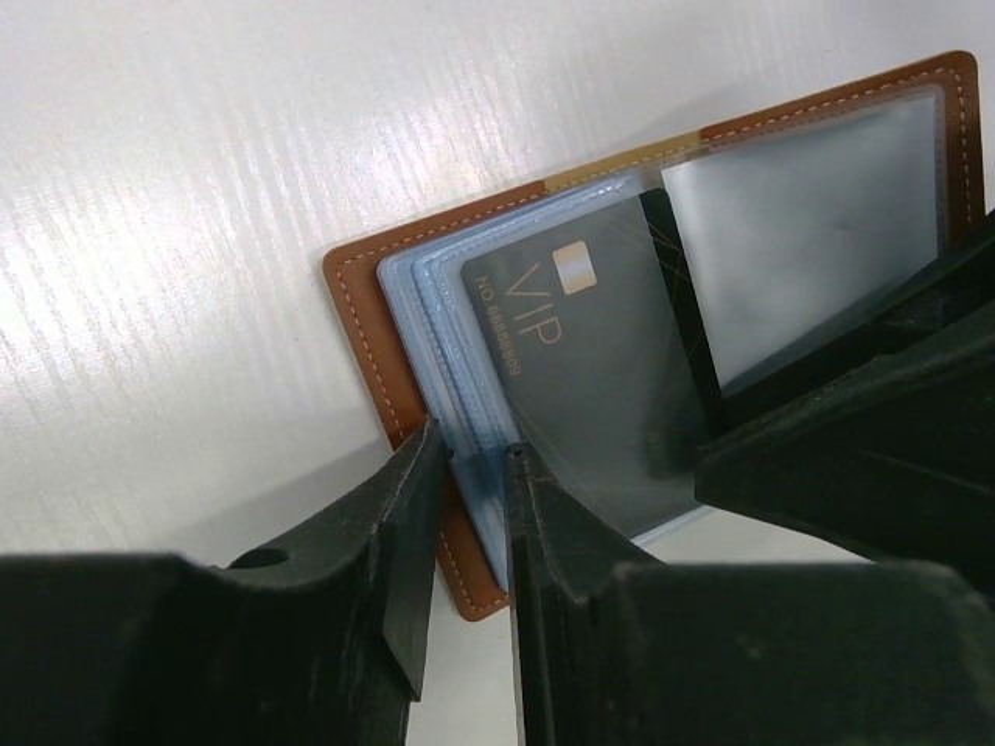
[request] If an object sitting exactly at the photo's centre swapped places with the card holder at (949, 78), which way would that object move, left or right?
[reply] Right.
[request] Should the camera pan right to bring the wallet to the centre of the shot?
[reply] Yes.
